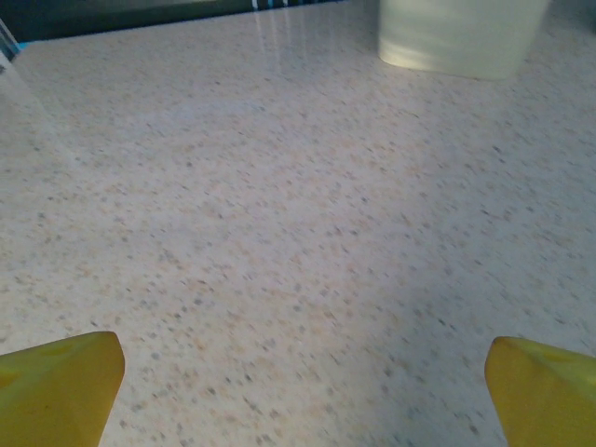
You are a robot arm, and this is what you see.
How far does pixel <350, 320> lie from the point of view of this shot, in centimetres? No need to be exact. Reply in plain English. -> The depth of pixel <350, 320> is 18 cm.
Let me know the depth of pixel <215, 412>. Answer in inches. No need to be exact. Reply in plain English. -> Pixel <215, 412> lies at roughly 6 in from the camera.
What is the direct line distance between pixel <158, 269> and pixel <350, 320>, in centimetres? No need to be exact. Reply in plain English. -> As the crow flies, pixel <158, 269> to pixel <350, 320> is 11 cm.
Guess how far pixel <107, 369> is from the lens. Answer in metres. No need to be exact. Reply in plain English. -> Along the camera's viewing axis, pixel <107, 369> is 0.09 m out.
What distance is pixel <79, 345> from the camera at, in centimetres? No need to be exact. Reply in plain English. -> Pixel <79, 345> is at a depth of 8 cm.
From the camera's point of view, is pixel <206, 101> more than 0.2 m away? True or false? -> True
